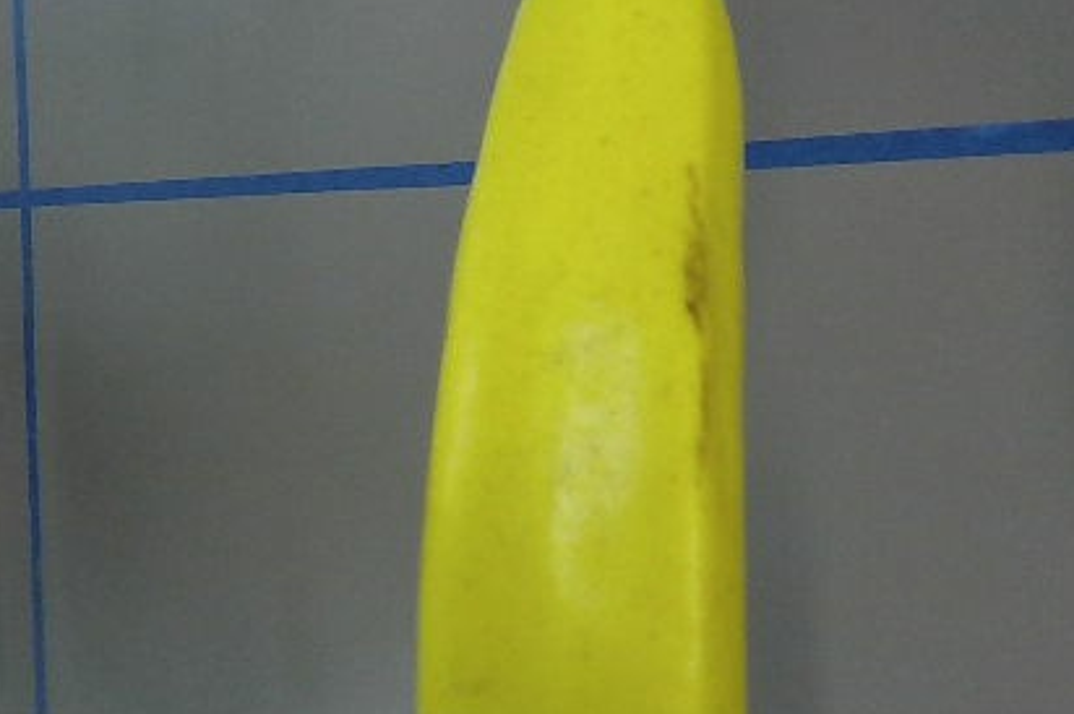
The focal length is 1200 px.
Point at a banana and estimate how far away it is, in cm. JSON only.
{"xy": [580, 663], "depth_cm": 13.3}
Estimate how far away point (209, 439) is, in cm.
60.8
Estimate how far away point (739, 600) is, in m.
0.143
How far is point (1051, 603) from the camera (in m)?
0.375
